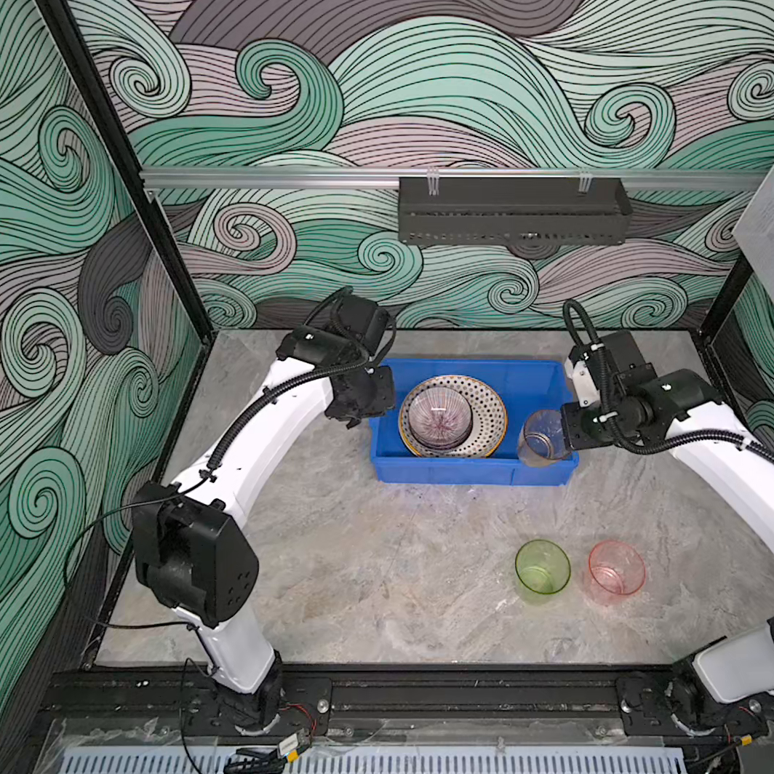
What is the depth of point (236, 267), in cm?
114.6
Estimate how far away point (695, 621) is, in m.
0.830
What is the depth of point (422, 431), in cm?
95.7
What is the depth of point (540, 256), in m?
1.129
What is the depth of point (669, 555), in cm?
89.8
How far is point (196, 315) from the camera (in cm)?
120.2
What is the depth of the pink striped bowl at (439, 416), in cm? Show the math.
Edges: (417, 438), (461, 395)
Real span ≈ 11.3 cm
Span in pixels = √((461 - 417)² + (438 - 395)²) = 62 px
Focal length ≈ 530 px
Depth = focal length · real span / span in pixels = 530 · 11.3 / 62 = 96.6 cm
